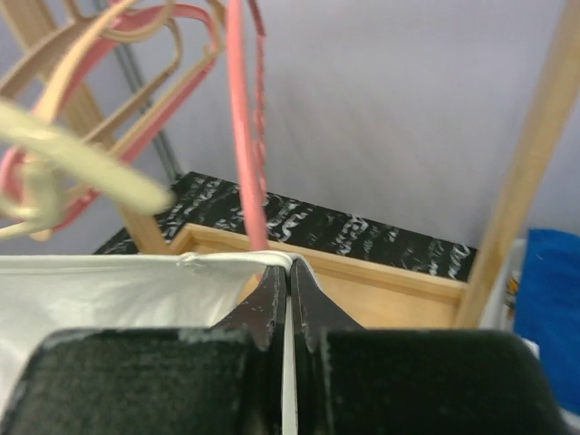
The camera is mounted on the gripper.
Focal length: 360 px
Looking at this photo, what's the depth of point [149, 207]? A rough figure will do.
0.10m.

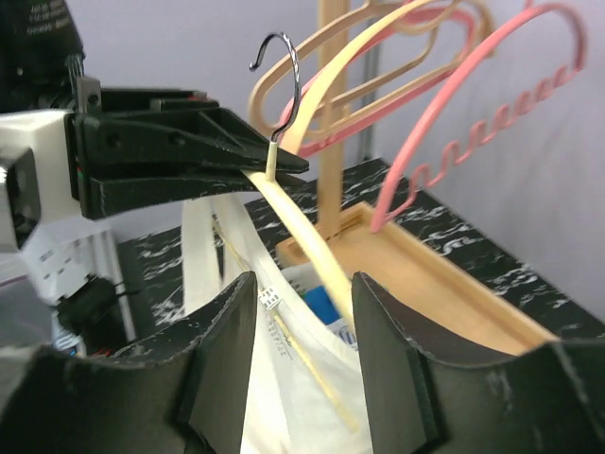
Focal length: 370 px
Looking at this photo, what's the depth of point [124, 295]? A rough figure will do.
0.71m.

